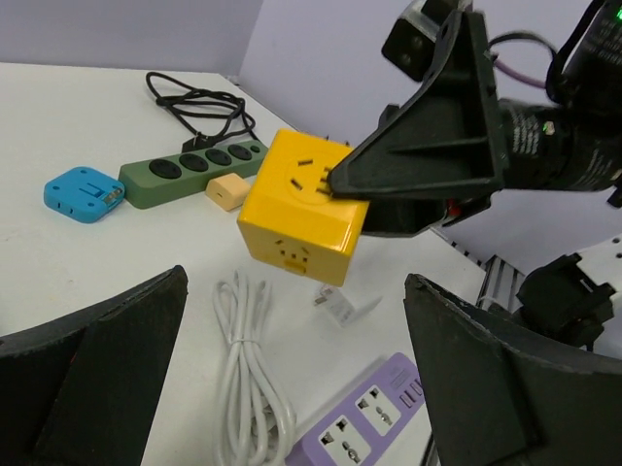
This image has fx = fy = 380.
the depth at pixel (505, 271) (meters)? Looks like 0.720 m.
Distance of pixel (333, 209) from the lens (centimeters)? That's 18.3 cm.
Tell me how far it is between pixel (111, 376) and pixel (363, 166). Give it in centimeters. The distance is about 13.7 cm.
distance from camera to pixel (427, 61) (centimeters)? Pixel (427, 61) sits about 27.2 cm away.
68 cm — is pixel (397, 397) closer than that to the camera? yes
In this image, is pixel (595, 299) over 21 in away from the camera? no
